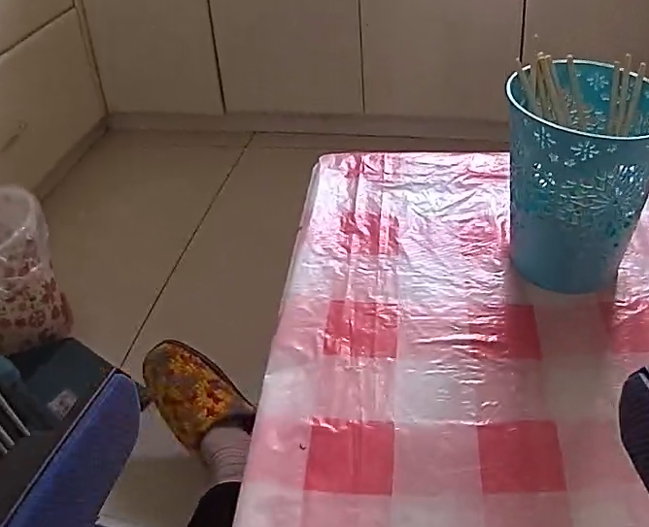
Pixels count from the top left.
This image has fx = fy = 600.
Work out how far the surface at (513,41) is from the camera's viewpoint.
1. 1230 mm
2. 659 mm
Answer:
1.
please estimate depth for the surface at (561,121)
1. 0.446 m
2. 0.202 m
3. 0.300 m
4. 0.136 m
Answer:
1.
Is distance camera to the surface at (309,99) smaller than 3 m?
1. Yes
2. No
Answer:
1.
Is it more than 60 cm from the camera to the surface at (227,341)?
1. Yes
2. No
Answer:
1.
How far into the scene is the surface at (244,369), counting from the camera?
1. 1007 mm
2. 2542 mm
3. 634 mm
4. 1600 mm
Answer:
1.
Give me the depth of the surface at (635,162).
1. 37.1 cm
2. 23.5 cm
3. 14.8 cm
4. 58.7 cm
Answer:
1.
